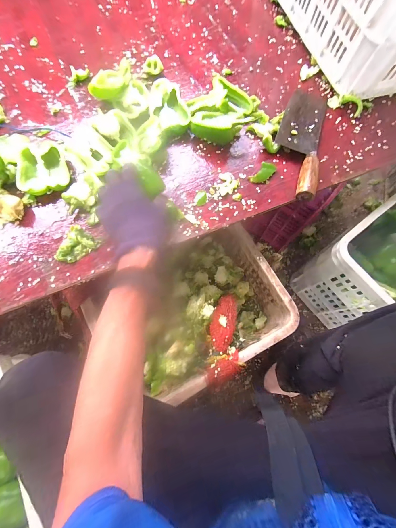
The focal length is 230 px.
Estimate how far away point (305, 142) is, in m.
0.423
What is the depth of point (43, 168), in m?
0.400
